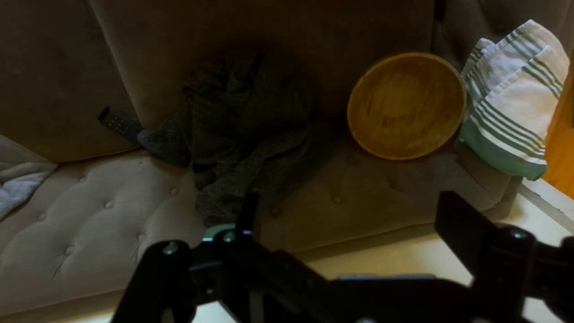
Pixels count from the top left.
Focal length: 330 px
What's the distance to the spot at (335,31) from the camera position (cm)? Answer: It's roughly 79.2 cm from the lens.
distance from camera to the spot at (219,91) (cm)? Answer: Depth: 81.6 cm.
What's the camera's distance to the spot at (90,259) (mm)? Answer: Roughly 812 mm from the viewpoint.
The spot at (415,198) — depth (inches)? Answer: I'd say 32.2 in.
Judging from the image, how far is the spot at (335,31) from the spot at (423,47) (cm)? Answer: Around 24.7 cm.
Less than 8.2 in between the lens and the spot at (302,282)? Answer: yes
